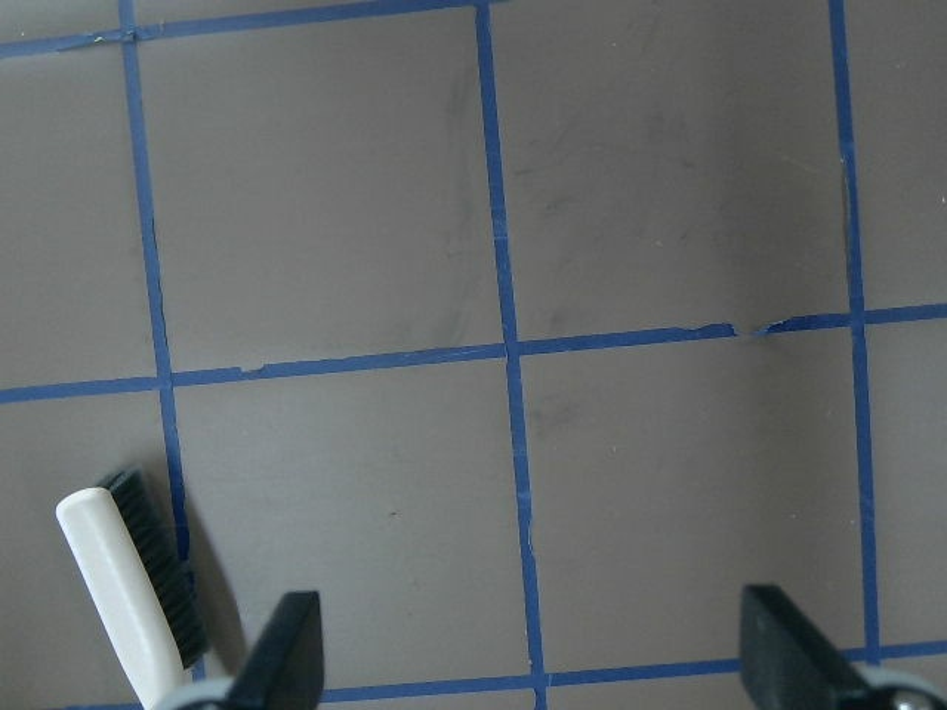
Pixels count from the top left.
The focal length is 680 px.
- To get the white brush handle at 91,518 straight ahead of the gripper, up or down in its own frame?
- down
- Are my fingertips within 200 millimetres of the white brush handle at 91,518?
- no
